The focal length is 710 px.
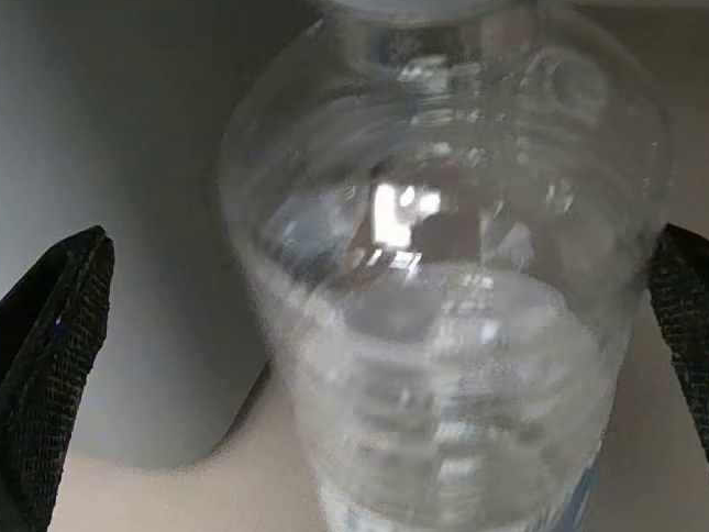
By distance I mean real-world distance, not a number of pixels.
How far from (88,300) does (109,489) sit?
145mm

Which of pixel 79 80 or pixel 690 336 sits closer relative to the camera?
pixel 690 336

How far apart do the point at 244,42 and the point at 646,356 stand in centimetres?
16.6

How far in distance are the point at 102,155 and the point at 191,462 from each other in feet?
0.383

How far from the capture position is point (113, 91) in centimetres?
15.0

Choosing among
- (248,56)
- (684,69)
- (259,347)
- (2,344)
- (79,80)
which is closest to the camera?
(2,344)

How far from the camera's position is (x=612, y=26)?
387 mm

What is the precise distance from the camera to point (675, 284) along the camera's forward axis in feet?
0.353

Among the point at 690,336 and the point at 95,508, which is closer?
the point at 690,336

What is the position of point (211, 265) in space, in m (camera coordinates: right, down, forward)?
(-0.041, 0.000, 0.199)

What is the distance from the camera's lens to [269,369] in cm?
25.0

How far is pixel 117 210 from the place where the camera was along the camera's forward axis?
0.528 ft

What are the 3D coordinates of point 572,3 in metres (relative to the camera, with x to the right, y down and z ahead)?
(0.123, -0.150, 0.409)

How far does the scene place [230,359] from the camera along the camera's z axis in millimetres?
224

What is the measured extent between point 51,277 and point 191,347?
108 mm

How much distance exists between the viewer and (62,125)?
0.143 meters

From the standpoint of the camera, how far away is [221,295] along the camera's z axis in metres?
0.209
